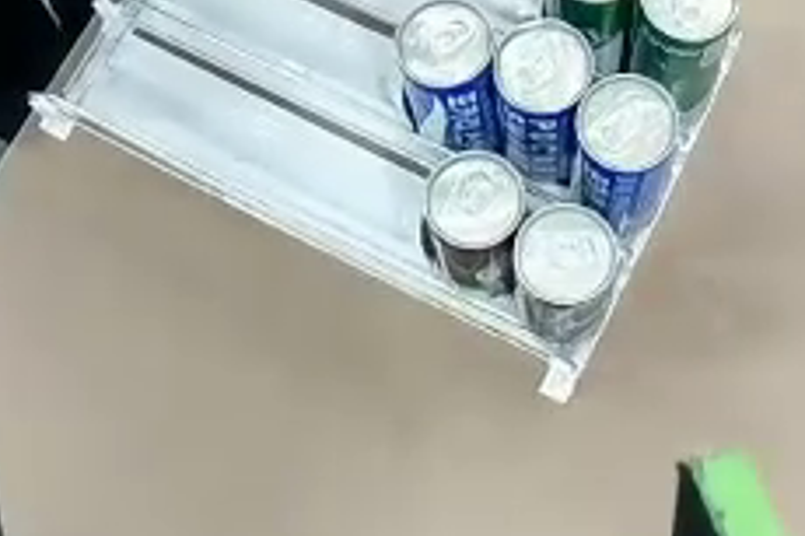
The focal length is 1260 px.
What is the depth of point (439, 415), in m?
0.714
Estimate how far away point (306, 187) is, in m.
0.771
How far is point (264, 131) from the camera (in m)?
0.789
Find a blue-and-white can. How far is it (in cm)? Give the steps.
Location: (628, 117)
Edges: (579, 154), (673, 154)
Apparent size = 673 - 579 = 94 px
True size ~ 4.8 cm
Distance = focal length * true size / apparent size = 1260 * 4.8 / 94 = 64.3 cm
